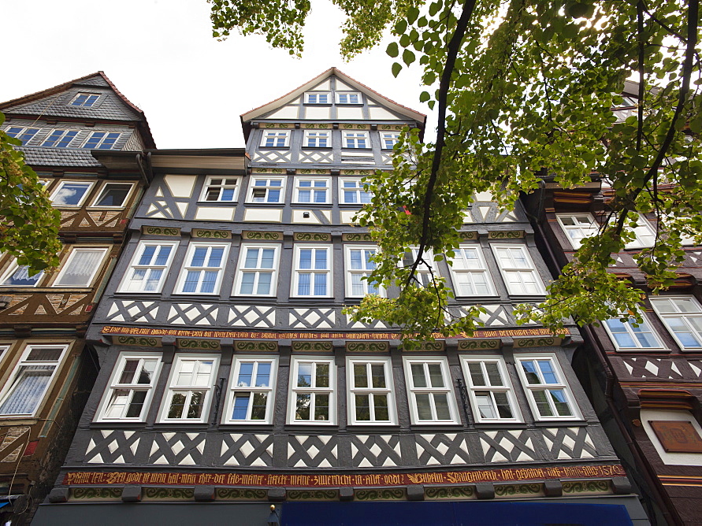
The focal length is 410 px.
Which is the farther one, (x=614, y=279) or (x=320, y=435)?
(x=320, y=435)

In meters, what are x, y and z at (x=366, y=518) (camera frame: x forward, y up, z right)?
(8.42, -5.25, 0.32)

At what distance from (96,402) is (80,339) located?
1928 millimetres

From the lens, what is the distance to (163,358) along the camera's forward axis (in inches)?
411

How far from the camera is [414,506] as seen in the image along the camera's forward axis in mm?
8600

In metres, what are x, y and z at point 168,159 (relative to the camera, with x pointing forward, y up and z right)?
(14.52, 3.71, -6.55)

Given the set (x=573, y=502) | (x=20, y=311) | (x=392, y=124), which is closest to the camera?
(x=573, y=502)

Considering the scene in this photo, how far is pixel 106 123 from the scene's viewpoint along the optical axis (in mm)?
16314

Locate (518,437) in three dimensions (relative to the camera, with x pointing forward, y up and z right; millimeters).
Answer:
(9670, -4083, 3901)

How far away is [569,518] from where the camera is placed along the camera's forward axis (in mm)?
8509

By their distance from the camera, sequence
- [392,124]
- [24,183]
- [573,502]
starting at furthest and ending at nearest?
[392,124] → [573,502] → [24,183]

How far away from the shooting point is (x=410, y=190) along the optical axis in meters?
6.47

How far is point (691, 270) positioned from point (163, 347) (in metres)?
15.1

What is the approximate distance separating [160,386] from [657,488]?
456 inches

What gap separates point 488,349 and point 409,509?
4.58m

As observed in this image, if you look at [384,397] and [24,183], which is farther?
[384,397]

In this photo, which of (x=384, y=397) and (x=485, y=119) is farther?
(x=384, y=397)

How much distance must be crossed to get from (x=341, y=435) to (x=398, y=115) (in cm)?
1396

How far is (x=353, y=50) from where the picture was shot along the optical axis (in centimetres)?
895

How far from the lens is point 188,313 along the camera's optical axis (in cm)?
1124

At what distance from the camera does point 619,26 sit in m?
5.37

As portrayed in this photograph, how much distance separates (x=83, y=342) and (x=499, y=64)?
36.8 feet

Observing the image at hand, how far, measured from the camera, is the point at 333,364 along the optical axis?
10805 millimetres
